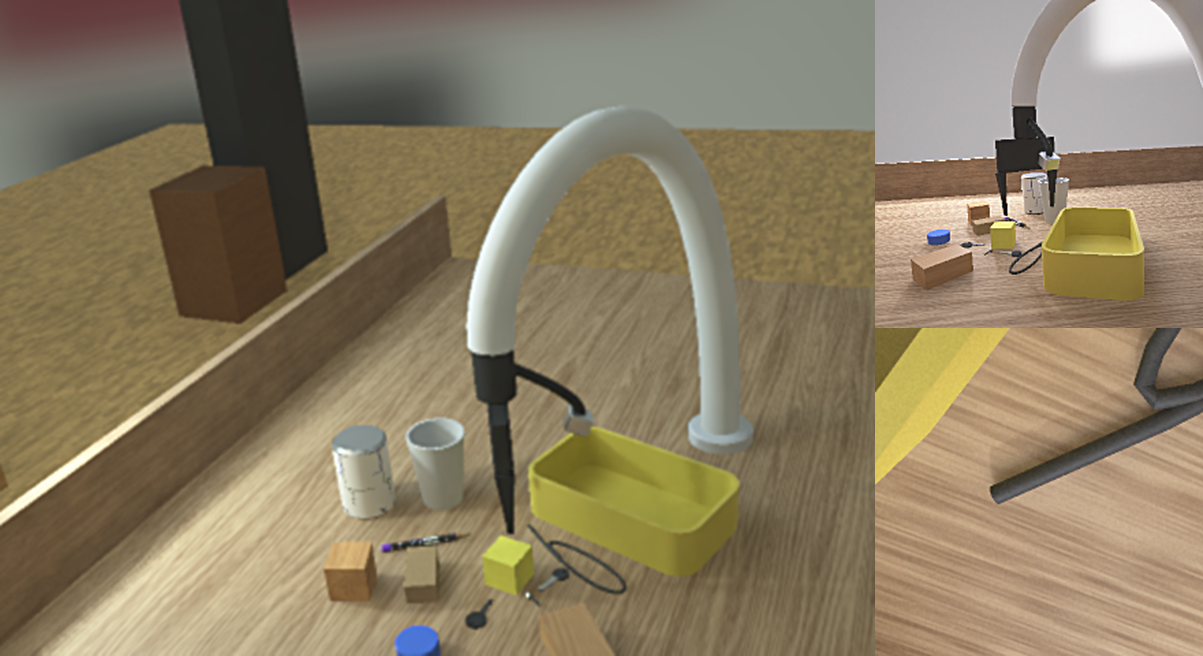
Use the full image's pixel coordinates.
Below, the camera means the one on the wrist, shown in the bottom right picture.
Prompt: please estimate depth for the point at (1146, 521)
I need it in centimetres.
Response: About 17.7 centimetres from the camera.

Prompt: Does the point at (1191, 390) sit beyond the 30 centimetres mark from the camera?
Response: no

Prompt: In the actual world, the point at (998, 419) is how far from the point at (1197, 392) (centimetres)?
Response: The distance is about 4.9 centimetres.

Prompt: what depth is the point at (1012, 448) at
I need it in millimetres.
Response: 176 millimetres.

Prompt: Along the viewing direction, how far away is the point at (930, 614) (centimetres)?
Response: It's about 19.6 centimetres away.

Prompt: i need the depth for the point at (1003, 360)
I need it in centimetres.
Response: Maybe 16.8 centimetres.

